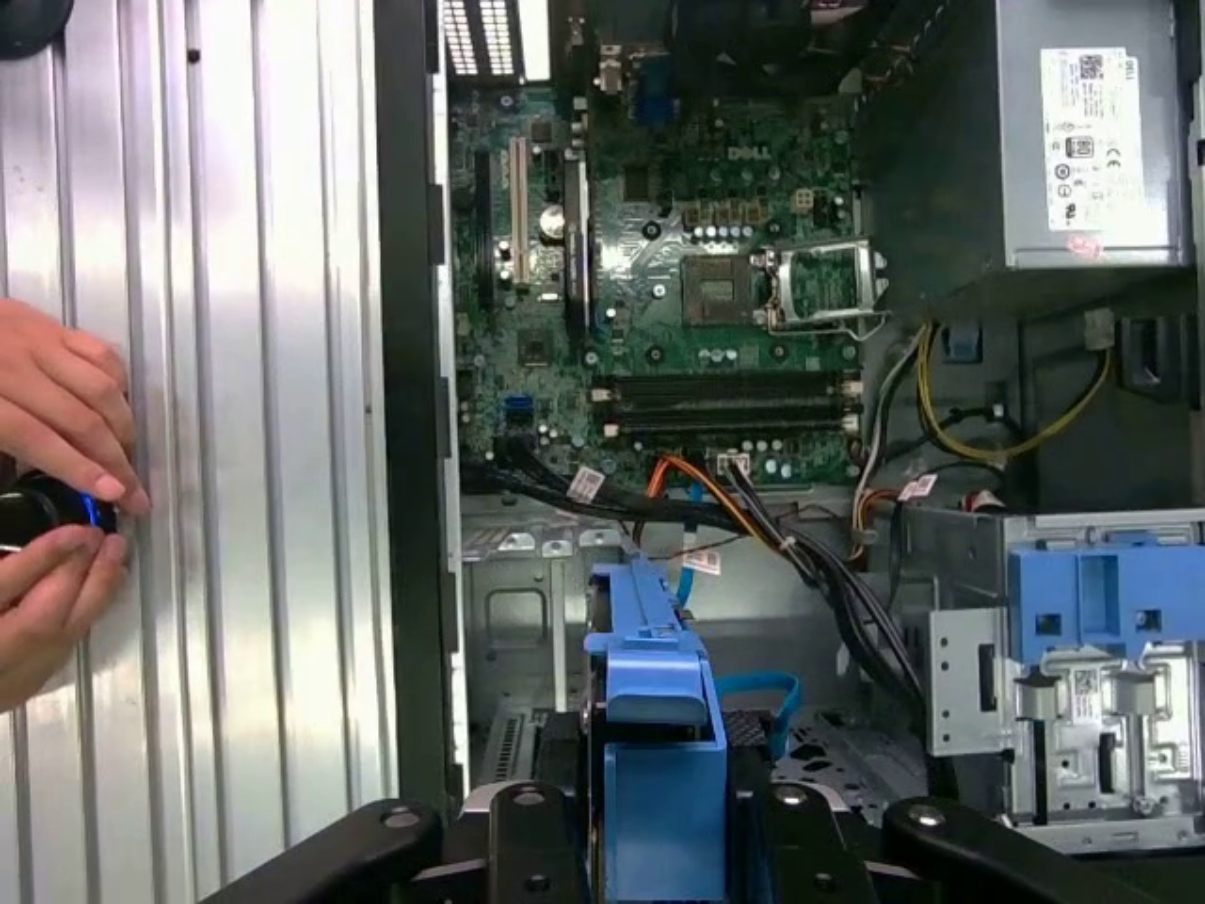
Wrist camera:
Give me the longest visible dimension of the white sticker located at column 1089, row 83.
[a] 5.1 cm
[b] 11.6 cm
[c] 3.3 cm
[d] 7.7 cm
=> d
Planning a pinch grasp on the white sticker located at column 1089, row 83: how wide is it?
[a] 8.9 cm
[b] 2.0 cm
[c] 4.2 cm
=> c
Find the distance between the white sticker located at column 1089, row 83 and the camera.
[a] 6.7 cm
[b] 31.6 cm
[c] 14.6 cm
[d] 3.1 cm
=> b
